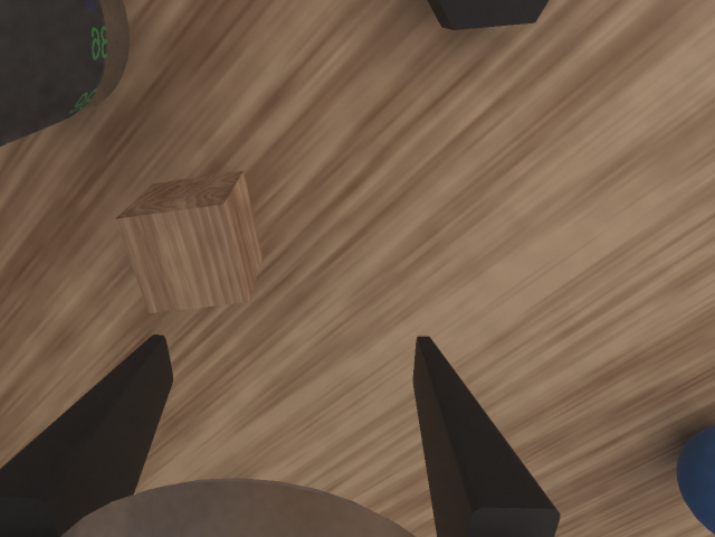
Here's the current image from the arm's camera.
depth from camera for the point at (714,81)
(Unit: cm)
Around 14.4 centimeters.
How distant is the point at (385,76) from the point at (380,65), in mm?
About 3 millimeters.
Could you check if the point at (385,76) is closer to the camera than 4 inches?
no
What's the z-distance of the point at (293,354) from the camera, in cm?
Close to 18.4 centimeters.
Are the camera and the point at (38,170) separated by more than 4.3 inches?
yes
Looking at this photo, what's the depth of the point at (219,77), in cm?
Estimated at 13.9 centimeters.
